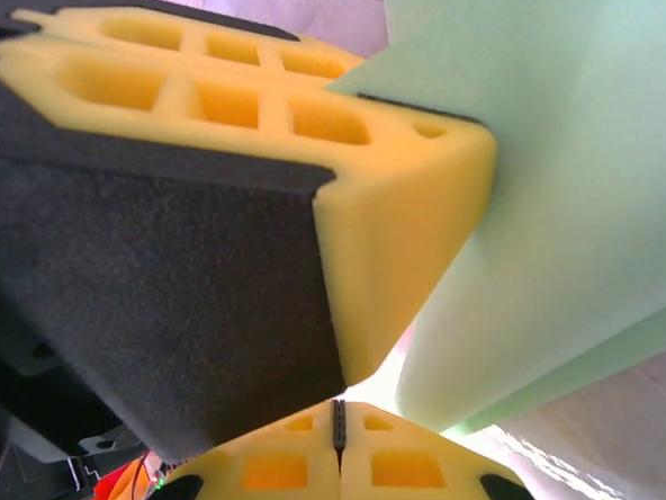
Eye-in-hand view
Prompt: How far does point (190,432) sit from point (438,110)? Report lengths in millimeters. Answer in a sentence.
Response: The actual distance between point (438,110) and point (190,432) is close to 59mm.

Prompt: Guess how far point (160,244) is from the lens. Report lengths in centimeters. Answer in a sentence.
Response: The distance between the lens and point (160,244) is 4.0cm.

